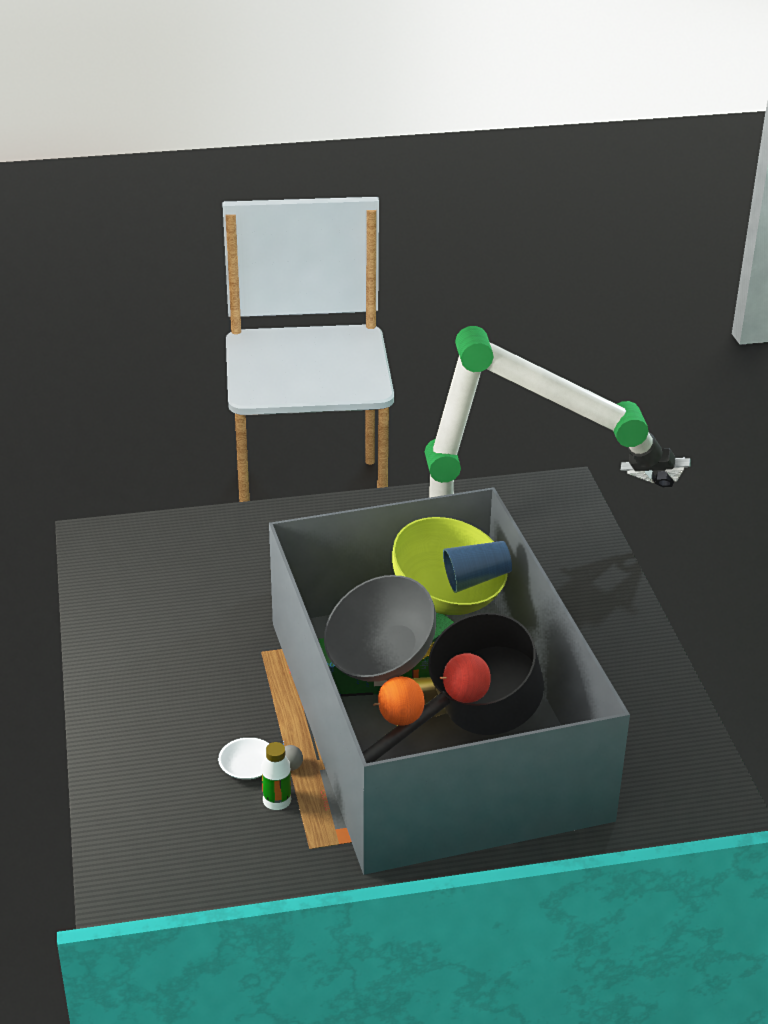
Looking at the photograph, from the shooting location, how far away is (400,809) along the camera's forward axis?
2341 millimetres

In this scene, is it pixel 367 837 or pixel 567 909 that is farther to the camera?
pixel 367 837

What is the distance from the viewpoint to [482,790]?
2367mm

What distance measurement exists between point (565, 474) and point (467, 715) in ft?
2.84

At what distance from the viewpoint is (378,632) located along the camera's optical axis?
2.58 metres

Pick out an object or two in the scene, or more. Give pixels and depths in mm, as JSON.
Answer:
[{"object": "bottle", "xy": [276, 777], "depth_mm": 2463}, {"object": "bowl", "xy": [243, 758], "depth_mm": 2588}]

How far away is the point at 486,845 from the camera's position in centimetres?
243.8

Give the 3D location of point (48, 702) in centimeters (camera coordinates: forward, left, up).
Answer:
(400.8, 82.5, -46.8)

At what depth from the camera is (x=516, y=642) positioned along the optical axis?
2616 mm

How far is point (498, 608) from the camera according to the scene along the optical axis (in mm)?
2899

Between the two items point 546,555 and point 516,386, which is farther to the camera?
point 516,386

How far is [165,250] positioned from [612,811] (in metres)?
3.98

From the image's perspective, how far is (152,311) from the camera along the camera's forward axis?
5633 mm

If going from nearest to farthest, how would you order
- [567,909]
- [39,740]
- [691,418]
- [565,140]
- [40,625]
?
[567,909]
[39,740]
[40,625]
[691,418]
[565,140]

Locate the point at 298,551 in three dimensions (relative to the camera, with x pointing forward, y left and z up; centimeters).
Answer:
(278.5, 14.6, -6.7)

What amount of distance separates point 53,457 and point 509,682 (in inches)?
102.95

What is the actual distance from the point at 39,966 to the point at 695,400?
2815 mm

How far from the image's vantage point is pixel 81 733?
2.64 m
